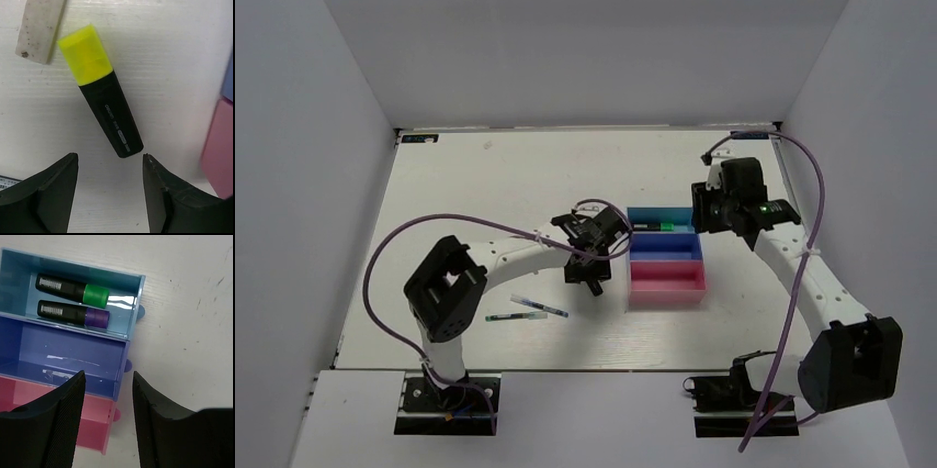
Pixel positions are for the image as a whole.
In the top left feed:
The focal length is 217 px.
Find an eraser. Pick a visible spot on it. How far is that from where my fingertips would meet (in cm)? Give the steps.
Where the fingertips would meet: pixel (109, 158), depth ≈ 14.9 cm
Eraser: pixel (41, 27), depth ≈ 13.3 cm
Ahead = object depth - fingertip depth = 13.3 - 14.9 = -1.6 cm
Right of the fingertips ≈ -4.2 cm
Down from the fingertips ≈ -8.3 cm
Total distance = sqrt(ahead^2 + right^2 + down^2) = sqrt((-1.6)^2 + (-4.2)^2 + (-8.3)^2) = 9.4 cm
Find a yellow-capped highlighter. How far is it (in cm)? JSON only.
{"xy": [102, 94], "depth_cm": 15.2}
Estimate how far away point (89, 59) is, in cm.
14.1
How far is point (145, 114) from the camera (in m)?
0.180
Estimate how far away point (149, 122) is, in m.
0.184
